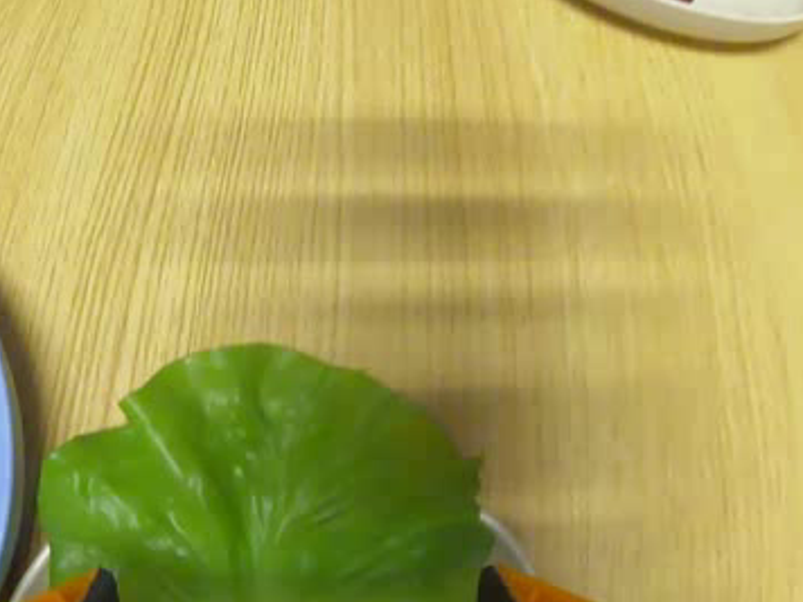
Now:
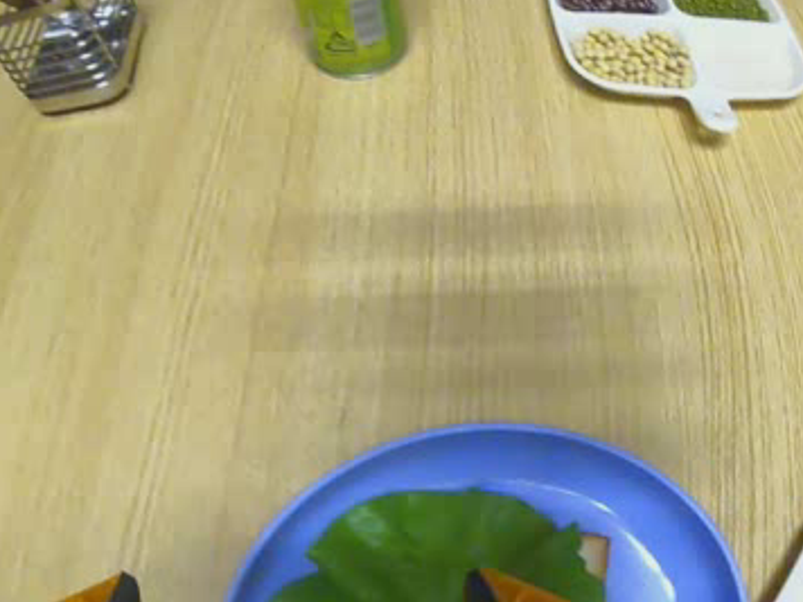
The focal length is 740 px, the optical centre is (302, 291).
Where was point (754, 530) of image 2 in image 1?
[120, 353]
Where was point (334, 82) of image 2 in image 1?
out of view
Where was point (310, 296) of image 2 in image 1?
out of view
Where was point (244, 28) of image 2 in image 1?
out of view
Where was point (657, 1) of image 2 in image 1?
out of view
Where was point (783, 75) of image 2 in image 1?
out of view
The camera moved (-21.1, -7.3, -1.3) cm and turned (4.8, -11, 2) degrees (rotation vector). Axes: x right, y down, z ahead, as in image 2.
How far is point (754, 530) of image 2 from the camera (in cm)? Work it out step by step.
Match in image 1: (120, 353)
Lens distortion: too large to triangulate
Depth by eye ≈ 26.5 cm
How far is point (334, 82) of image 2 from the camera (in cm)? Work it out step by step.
Match in image 1: out of view, so can't triangulate
Depth by eye ≈ 44.9 cm
